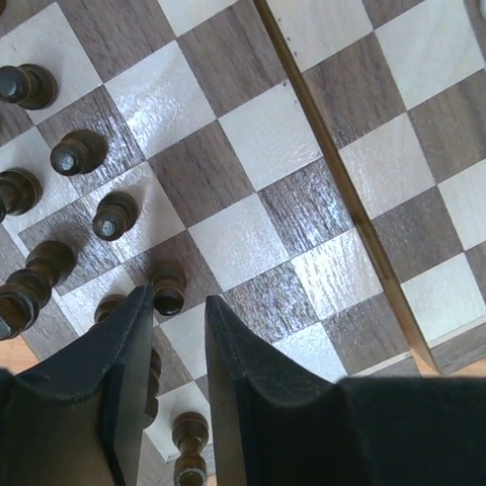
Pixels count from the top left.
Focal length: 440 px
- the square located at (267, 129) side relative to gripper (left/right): right
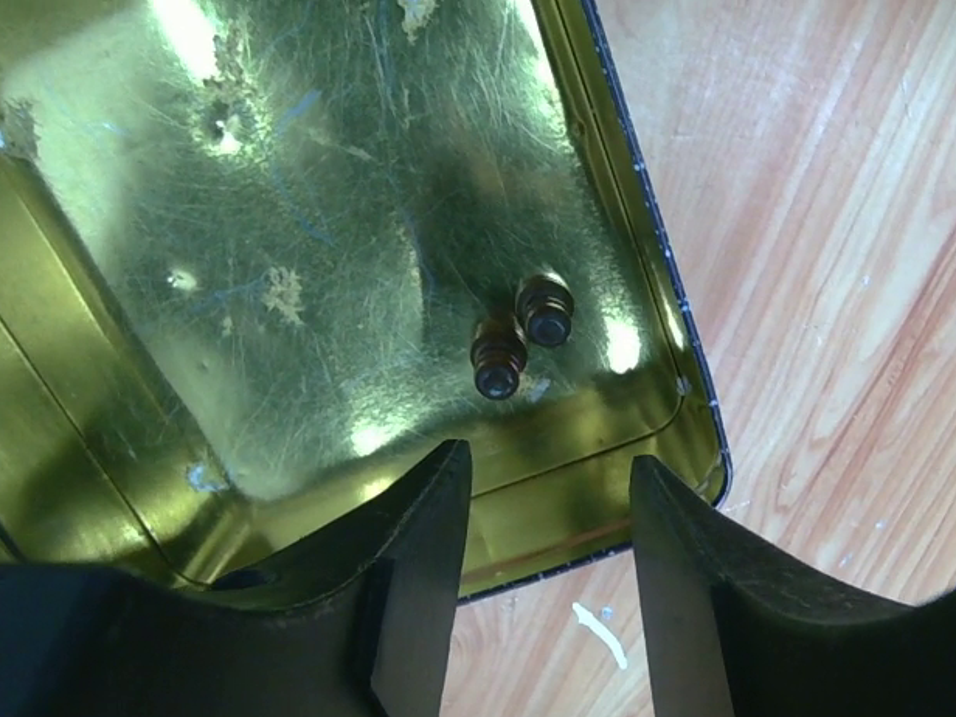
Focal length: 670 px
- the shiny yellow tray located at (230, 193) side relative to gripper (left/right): left
